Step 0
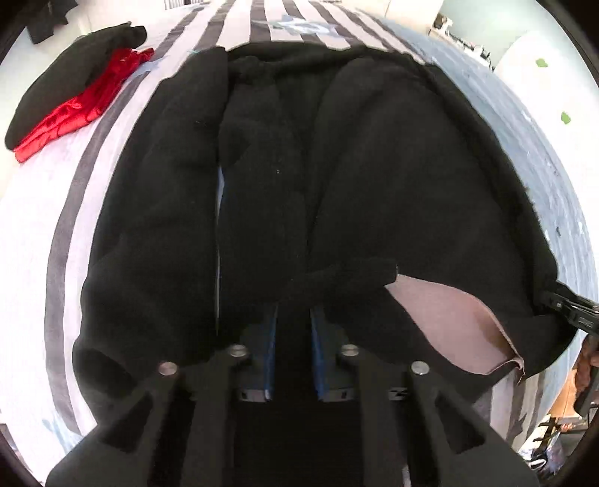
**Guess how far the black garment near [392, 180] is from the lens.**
Approximately 173 millimeters.

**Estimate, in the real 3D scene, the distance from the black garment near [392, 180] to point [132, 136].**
That's roughly 233 millimeters.

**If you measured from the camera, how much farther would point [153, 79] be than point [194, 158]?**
Close to 54 millimeters.

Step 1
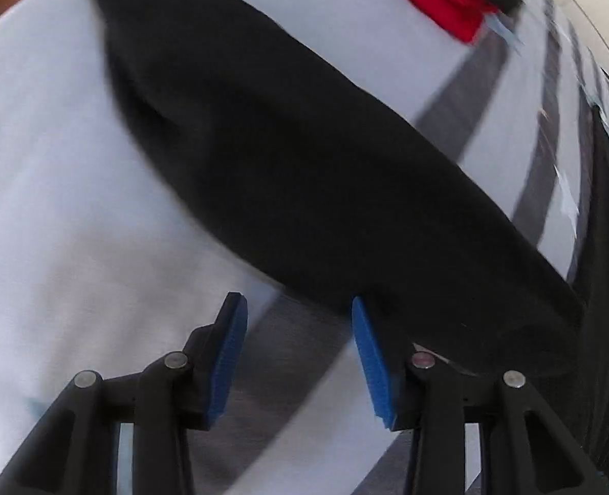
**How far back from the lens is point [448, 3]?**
Approximately 215 millimeters.

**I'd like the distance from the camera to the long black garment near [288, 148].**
I'd estimate 134 millimeters.

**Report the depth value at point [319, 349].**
I'd say 140 millimeters.

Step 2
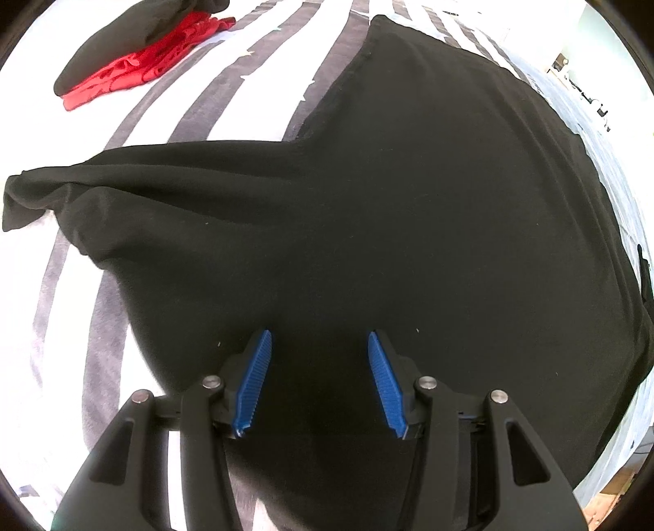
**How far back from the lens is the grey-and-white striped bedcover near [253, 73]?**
That's 191 millimeters.

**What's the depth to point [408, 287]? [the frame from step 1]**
About 147 millimeters.

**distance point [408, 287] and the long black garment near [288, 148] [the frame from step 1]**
I'd say 87 millimeters.

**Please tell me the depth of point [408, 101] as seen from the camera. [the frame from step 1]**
The camera is 180 millimeters from point [408, 101].

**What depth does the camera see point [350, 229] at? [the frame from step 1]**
About 140 millimeters.

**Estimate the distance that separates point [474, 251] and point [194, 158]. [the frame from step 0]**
Roughly 250 millimeters in a straight line.

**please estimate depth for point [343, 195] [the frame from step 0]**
Depth: 161 millimeters.

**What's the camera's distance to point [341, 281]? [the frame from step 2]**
Estimated at 134 millimeters.

